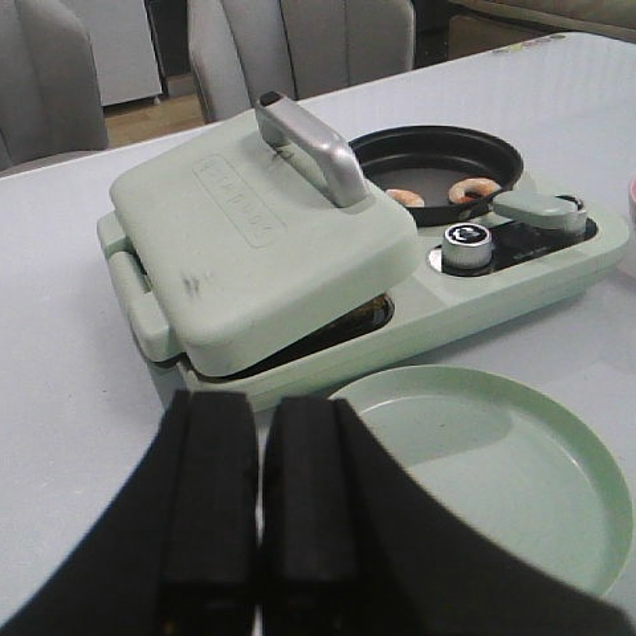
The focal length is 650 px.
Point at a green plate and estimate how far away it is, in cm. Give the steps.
Position in the image: (530, 464)
Edge pixels: (383, 372), (631, 546)
Size in pixels = sqrt((631 - 383)**2 + (546 - 372)**2) = 303 px
True size ~ 16.7 cm
Depth = focal length * true size / size in pixels = 650 * 16.7 / 303 = 35.8 cm
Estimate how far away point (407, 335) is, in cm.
42.9
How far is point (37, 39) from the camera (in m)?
1.55
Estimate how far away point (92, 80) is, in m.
1.59
